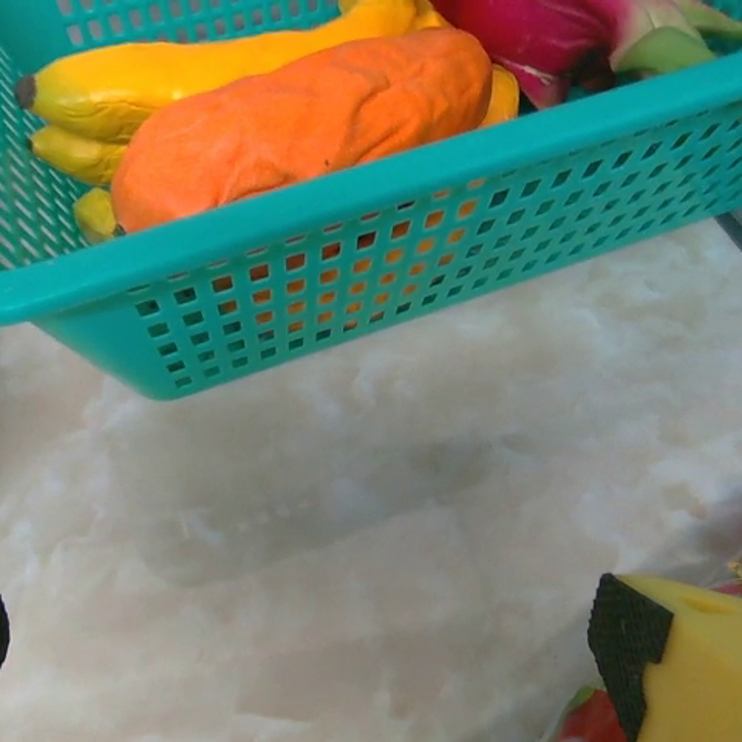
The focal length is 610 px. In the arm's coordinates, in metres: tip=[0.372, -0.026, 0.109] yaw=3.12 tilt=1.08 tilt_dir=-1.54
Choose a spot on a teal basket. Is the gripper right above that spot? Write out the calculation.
Teal basket: pixel (421, 232)
Where the gripper would land: (333, 702)
Error right in the image: about 0.034 m
Error up in the image: about 0.114 m
Image right, in the arm's axes = (cos(yaw), sin(yaw)) = (cos(3.12), sin(3.12)) = (-1.000, 0.022)
Image up, in the arm's axes = (-sin(yaw), cos(yaw)) = (-0.022, -1.000)
Move = error right * image right + error up * image up = 0.034 * (-1.000, 0.022) + 0.114 * (-0.022, -1.000) = (-0.037, -0.113) m
Target = tip + move = (0.372, -0.026) + (-0.037, -0.113) = (0.335, -0.139) m
Distance to move = sqrt((-0.037)^2 + (-0.113)^2) = 0.119 m
Lined up (within 0.02 m)? 0.119 >= 0.02, so no
